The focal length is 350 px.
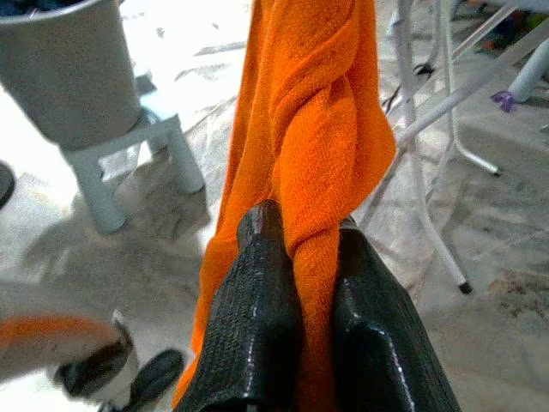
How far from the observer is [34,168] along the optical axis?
111.9 cm

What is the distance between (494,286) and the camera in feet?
2.910

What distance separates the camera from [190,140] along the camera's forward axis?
1.208 metres

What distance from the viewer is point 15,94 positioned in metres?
0.668

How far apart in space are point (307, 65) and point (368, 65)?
0.052 ft

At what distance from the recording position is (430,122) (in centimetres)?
67.9

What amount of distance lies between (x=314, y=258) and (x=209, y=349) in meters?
0.023

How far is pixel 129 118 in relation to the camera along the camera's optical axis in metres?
0.831

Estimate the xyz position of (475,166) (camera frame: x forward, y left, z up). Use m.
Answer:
(1.138, -0.666, 0.114)

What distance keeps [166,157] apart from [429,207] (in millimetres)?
836

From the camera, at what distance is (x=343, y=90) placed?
7.2 cm

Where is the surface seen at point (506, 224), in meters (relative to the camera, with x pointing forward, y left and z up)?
(0.997, -0.673, -0.065)

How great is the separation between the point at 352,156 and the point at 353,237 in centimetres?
1.6

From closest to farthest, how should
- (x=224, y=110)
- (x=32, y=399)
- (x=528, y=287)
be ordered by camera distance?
(x=32, y=399) → (x=528, y=287) → (x=224, y=110)

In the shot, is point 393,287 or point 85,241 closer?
point 393,287

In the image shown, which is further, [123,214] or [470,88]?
[123,214]

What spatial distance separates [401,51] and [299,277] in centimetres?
72.0

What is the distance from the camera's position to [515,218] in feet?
3.321

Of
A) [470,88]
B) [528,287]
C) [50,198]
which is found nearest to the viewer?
[470,88]

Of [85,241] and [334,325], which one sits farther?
[85,241]

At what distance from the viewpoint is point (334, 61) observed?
70 millimetres

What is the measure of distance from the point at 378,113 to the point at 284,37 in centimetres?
2.7

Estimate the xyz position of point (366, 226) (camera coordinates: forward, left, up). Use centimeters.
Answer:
(98.9, -26.7, -6.9)
